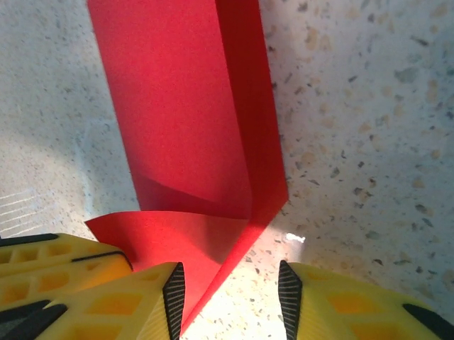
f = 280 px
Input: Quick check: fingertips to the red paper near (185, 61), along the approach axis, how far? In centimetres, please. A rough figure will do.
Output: 4 centimetres
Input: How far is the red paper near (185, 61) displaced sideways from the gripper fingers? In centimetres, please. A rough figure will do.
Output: left by 2 centimetres
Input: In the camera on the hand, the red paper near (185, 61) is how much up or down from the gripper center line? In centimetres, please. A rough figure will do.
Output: up by 6 centimetres
